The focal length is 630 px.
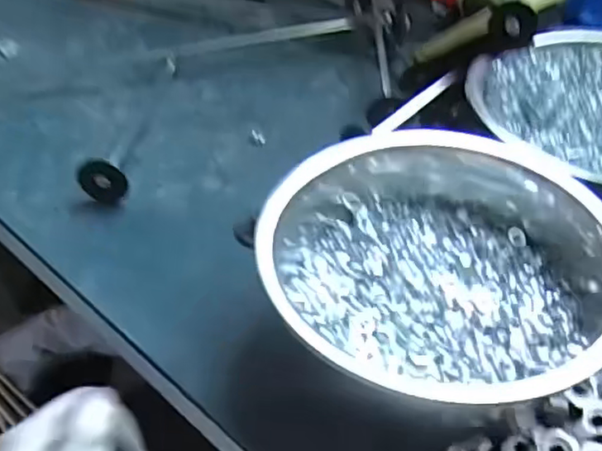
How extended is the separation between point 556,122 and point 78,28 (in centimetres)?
47.4

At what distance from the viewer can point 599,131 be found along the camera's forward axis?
0.411 m

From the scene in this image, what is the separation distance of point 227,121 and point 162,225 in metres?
0.133

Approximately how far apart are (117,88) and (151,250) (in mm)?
207

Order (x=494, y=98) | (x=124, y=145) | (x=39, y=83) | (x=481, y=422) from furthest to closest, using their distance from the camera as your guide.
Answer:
(x=39, y=83) > (x=124, y=145) > (x=494, y=98) > (x=481, y=422)

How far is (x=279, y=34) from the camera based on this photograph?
61.9 centimetres

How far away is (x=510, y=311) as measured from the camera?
337 mm

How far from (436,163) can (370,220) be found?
6.1 cm

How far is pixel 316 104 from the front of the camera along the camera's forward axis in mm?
544

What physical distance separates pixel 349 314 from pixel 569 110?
0.217m

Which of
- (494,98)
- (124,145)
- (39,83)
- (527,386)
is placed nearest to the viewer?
(527,386)

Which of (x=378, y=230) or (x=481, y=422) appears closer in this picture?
(x=481, y=422)

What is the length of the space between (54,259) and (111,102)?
7.35 inches

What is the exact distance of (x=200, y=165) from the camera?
485 mm

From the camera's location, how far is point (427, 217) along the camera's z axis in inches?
15.65

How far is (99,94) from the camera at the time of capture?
0.549 m

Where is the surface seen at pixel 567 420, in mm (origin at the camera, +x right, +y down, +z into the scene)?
(134, 99, 322)

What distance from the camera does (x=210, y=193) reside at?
46.1 cm

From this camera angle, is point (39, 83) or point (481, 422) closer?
point (481, 422)

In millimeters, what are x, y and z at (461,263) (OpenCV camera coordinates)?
(92, 22, 367)

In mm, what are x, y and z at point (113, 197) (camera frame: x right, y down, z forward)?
(-133, -20, 445)

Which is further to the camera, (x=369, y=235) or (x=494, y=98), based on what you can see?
(x=494, y=98)

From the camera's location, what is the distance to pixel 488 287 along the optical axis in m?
0.351
